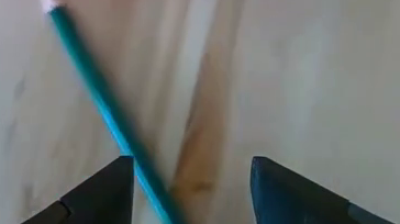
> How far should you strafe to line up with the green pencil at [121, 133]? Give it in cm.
Just about 2.7 cm to the left.
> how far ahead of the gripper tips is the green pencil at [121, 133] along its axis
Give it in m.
0.025 m from the fingertips.
